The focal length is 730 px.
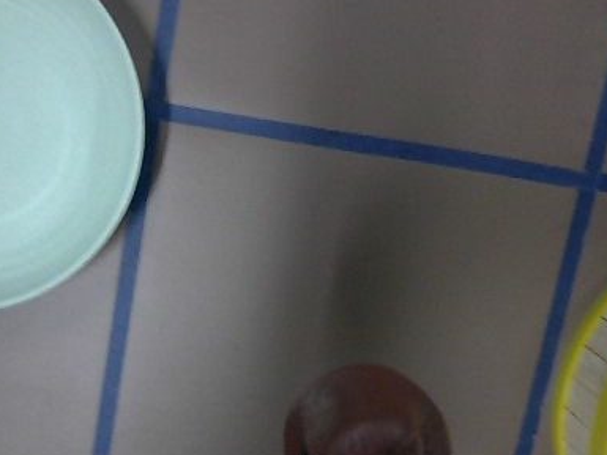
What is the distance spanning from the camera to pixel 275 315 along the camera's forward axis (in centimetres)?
41.3

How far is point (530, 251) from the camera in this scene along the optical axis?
407 mm

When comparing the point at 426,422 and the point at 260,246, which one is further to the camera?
the point at 260,246

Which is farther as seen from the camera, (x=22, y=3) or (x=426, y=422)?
(x=22, y=3)

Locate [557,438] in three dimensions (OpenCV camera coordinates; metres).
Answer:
(0.144, 0.120, 0.412)

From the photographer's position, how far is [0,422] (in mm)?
423

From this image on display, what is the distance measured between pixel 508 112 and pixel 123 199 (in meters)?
0.211

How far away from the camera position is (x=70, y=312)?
0.414 meters

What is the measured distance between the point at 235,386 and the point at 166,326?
0.173 ft

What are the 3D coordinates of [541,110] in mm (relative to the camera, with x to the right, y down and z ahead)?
(129, -63, 397)

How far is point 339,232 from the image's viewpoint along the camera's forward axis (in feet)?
1.334

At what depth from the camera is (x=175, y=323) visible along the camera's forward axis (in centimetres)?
41.4

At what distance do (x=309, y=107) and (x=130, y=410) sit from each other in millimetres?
202

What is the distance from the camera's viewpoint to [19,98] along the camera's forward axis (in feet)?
1.293

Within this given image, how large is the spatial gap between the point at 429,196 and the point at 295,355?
0.386 feet

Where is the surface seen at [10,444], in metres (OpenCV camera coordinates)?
(-0.172, 0.128, 0.425)

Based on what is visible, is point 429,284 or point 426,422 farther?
point 429,284

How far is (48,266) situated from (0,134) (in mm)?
77

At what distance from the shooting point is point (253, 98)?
0.397m

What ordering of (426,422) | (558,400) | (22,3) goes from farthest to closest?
(558,400), (22,3), (426,422)

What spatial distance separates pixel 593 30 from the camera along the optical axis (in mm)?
392

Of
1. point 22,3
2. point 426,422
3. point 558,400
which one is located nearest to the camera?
point 426,422

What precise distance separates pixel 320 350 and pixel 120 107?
6.82 inches
